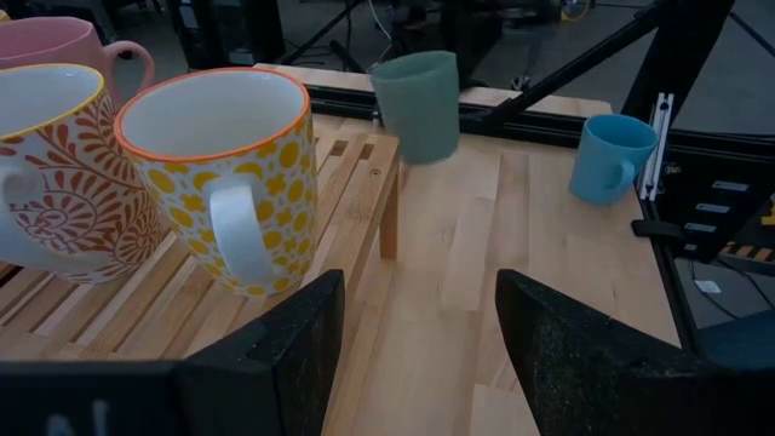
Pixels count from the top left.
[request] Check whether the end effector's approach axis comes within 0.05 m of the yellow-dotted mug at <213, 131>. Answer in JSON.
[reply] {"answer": false}
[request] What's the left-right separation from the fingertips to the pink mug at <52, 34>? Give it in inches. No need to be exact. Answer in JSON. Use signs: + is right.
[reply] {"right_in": -10}
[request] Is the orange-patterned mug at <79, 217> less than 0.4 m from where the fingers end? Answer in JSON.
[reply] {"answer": true}
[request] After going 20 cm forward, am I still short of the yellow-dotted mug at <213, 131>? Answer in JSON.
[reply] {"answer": false}
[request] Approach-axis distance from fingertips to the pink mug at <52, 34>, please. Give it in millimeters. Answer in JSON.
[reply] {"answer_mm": 224}
